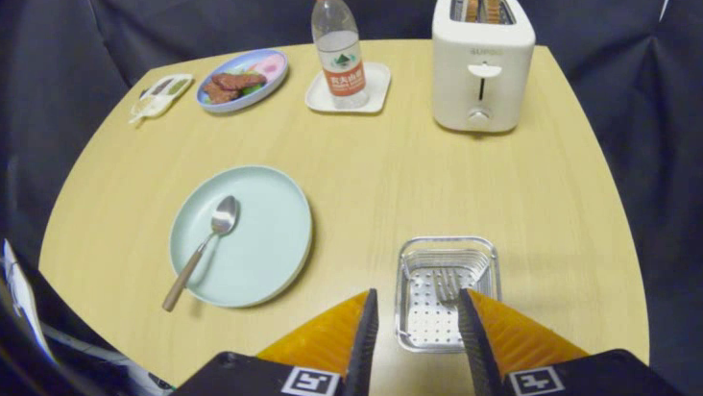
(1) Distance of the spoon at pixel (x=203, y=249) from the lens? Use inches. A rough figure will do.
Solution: 14
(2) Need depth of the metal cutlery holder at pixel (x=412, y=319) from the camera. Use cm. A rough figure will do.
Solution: 27
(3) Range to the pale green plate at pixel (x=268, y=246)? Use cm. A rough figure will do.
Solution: 37
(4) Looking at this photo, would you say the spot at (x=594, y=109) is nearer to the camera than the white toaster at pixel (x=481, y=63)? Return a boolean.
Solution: False
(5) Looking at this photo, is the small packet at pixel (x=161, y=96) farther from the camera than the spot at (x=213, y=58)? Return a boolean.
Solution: False
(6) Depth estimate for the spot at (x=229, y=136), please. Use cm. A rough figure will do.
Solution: 52
